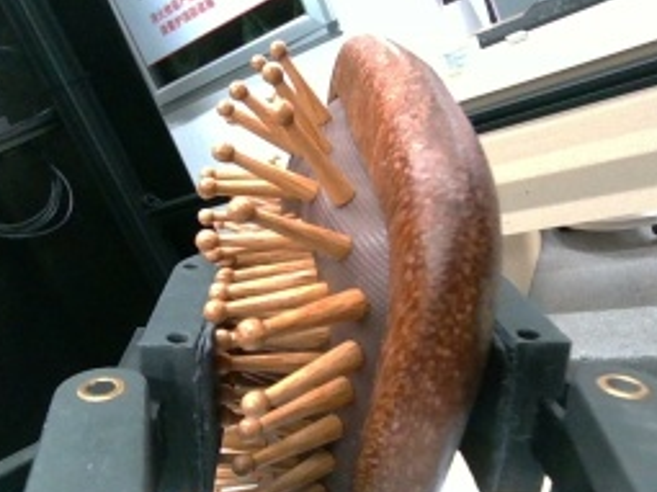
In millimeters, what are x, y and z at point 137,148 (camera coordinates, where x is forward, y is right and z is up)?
(1414, -493, 253)

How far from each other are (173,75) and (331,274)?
1571 millimetres

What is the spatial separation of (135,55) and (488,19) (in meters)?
1.174

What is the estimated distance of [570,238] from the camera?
6.251ft

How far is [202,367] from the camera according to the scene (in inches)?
3.22

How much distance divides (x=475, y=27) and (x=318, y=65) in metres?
0.708

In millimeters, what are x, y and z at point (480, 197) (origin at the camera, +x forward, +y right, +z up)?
(73, 19, 6)

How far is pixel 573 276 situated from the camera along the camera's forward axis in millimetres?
1704

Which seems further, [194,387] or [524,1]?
[524,1]

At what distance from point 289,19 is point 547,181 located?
0.698 m

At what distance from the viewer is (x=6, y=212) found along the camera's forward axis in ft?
4.245

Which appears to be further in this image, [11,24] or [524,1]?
[524,1]

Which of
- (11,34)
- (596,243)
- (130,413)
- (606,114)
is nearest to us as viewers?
(130,413)

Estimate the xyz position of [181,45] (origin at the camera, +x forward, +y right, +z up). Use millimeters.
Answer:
(1465, -391, 532)

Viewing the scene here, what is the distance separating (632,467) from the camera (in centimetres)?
6.4

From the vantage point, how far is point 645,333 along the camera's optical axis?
138.3cm

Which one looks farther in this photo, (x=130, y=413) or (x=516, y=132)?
(x=516, y=132)

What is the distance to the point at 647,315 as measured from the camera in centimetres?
143.2

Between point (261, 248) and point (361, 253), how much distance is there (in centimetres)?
2.3

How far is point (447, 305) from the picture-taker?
70 mm

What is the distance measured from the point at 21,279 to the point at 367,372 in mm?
1443

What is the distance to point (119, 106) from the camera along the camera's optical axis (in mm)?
1385

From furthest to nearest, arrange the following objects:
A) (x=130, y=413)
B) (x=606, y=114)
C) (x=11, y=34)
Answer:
(x=11, y=34), (x=606, y=114), (x=130, y=413)
